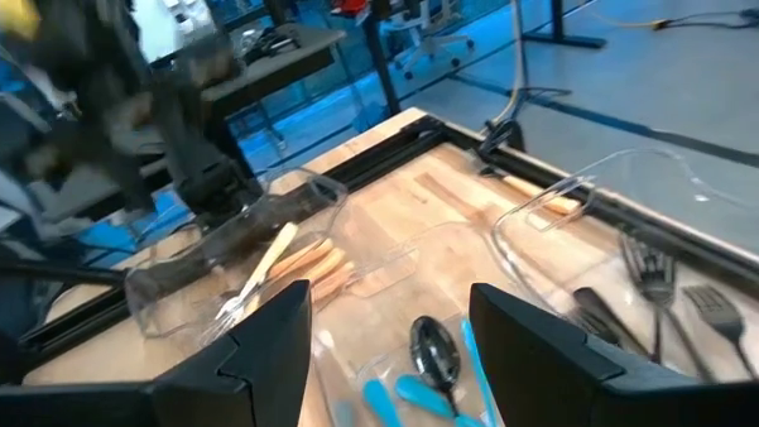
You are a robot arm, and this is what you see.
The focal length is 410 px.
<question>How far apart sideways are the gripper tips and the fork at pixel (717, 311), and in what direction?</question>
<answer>right: 272 millimetres</answer>
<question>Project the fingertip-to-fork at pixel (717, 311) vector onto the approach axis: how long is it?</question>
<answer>183 millimetres</answer>
